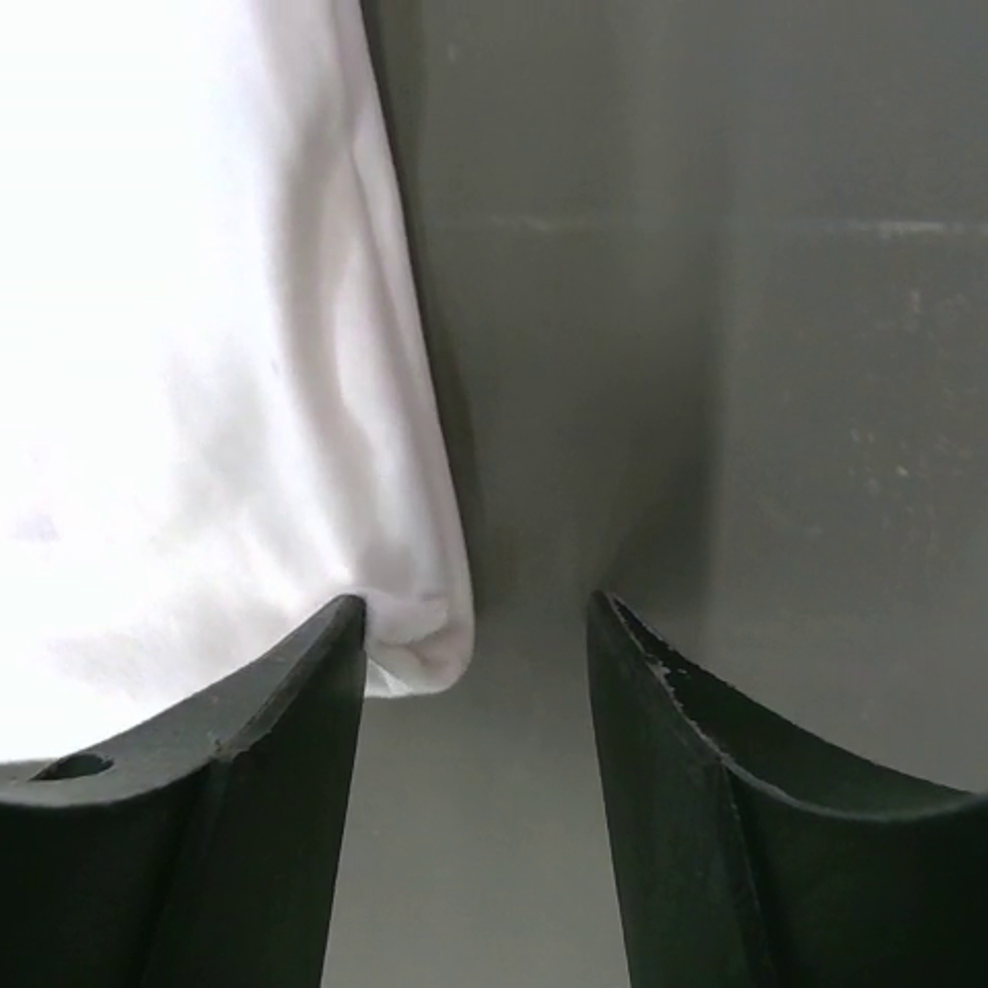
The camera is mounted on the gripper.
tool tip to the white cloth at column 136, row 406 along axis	0.03 meters
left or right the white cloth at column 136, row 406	left
